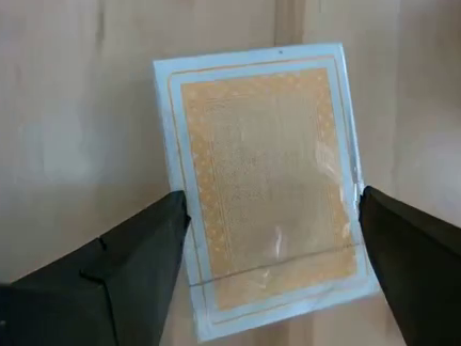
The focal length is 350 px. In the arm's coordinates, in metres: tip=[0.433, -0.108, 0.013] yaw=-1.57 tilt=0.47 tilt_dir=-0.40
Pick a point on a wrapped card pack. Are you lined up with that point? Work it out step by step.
Wrapped card pack: pixel (265, 175)
Where the gripper would land: (271, 207)
Offset right in the image ≈ -0.002 m
Offset up in the image ≈ 0.011 m
Image right, in the arm's axes = (cos(yaw), sin(yaw)) = (cos(-1.57), sin(-1.57)) = (0.001, -1.000)
Image up, in the arm's axes = (-sin(yaw), cos(yaw)) = (1.000, 0.001)
Move = offset right · image right + offset up · image up = -0.002 · (0.001, -1.000) + 0.011 · (1.000, 0.001) = (0.011, 0.002) m
Goal = tip + move = (0.433, -0.108) + (0.011, 0.002) = (0.444, -0.106) m
Length of the move = √(0.011² + 0.002²) = 0.011 m
Lined up (within 0.02 m)? 0.011 < 0.02, so yes
